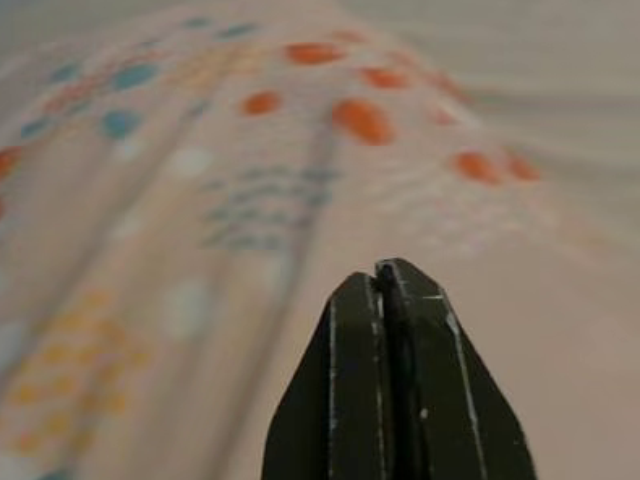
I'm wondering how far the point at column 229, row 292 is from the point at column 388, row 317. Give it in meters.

about 0.14 meters

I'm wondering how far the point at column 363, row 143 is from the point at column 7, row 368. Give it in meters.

about 0.16 meters

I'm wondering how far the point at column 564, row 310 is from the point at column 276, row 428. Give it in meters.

about 0.18 meters

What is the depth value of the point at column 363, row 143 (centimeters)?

about 28 centimeters

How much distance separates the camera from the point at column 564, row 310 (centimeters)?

about 23 centimeters

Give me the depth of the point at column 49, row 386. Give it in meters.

about 0.21 meters

